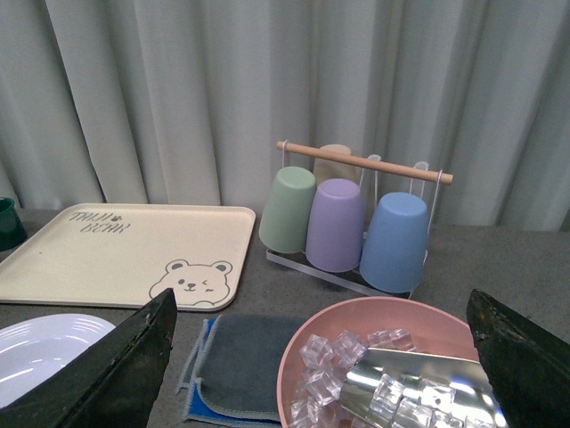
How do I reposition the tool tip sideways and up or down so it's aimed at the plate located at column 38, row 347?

Shift it 29.8 cm to the left and 26.7 cm down.

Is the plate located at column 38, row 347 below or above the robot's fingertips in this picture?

The plate located at column 38, row 347 appears below the robot's fingertips in the picture.

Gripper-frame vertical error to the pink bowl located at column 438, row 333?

Target offset 20.2 cm down.

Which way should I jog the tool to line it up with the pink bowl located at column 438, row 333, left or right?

Pretty sure it's right.

